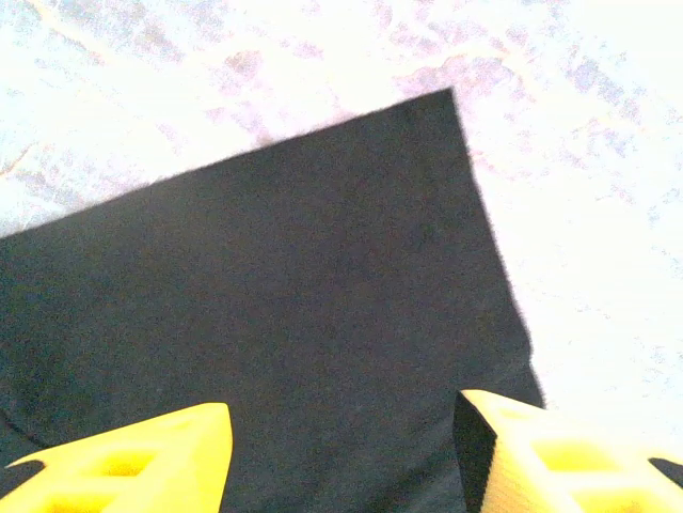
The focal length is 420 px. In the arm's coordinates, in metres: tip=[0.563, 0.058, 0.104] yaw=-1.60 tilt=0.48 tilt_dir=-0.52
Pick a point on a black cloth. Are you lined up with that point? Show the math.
Black cloth: at (310, 282)
Spot straight below the gripper: (296, 334)
Offset right in the picture: about 0.006 m
Offset up in the picture: about 0.021 m
Picture right, in the arm's axes = (cos(yaw), sin(yaw)) = (cos(-1.60), sin(-1.60)) = (-0.029, -1.000)
Picture up, in the arm's axes = (-sin(yaw), cos(yaw)) = (1.000, -0.029)
Move = offset right * picture right + offset up * picture up = 0.006 * (-0.029, -1.000) + 0.021 * (1.000, -0.029) = (0.021, -0.007) m
New position = tip + move = (0.563, 0.058) + (0.021, -0.007) = (0.584, 0.051) m
Distance to move = sqrt(0.021^2 + (-0.007)^2) = 0.022 m
Lined up (within 0.02 m)? 0.022 >= 0.02, so no
